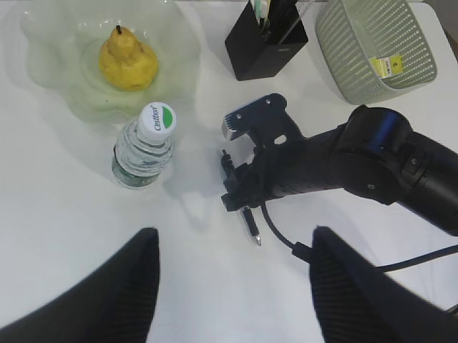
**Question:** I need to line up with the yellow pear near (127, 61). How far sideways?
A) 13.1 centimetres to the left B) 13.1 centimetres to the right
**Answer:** A)

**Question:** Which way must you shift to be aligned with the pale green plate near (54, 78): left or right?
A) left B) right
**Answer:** A)

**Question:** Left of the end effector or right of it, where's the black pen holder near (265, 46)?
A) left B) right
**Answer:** B)

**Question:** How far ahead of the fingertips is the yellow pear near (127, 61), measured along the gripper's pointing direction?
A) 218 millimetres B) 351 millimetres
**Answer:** B)

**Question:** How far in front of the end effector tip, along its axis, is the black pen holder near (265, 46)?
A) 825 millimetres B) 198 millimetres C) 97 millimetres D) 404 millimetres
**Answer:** D)

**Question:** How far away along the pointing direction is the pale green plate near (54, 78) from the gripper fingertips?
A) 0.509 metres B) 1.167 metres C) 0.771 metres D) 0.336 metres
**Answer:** D)

